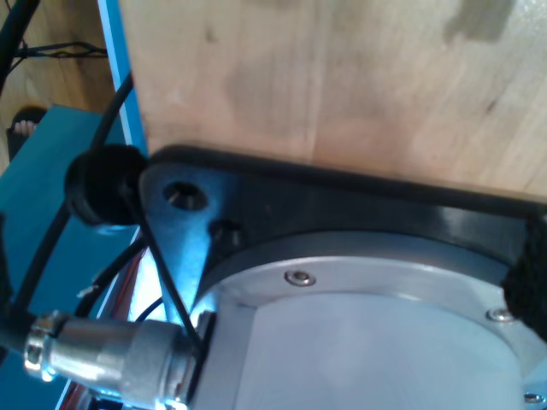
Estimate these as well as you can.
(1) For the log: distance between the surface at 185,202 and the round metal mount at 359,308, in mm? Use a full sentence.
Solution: As the crow flies, the surface at 185,202 to the round metal mount at 359,308 is 56 mm.
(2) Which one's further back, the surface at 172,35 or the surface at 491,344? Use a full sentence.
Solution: Of the surface at 172,35 and the surface at 491,344, the camera is farther from the surface at 491,344.
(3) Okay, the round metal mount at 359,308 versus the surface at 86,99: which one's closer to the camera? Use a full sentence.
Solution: From the camera's viewpoint, the closer of the round metal mount at 359,308 and the surface at 86,99 is the round metal mount at 359,308.
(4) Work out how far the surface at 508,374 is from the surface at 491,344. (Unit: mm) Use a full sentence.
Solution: The distance of the surface at 508,374 from the surface at 491,344 is about 9 mm.
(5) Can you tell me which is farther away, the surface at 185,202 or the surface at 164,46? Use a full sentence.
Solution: Between the surface at 185,202 and the surface at 164,46, the object deeper in the scene is the surface at 185,202.
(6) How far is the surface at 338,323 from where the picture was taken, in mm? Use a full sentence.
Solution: Along the camera's viewing axis, the surface at 338,323 is 131 mm out.
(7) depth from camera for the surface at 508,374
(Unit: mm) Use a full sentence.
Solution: The distance from the camera to the surface at 508,374 is 137 mm.
